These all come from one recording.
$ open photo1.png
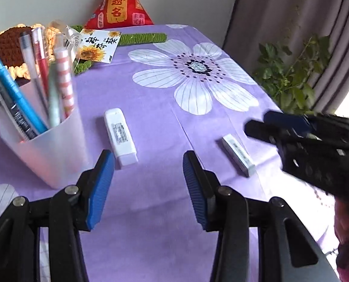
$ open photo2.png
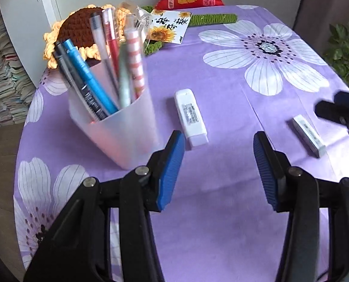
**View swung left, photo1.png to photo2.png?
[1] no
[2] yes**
[2] yes

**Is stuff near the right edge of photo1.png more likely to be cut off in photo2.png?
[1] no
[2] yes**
[2] yes

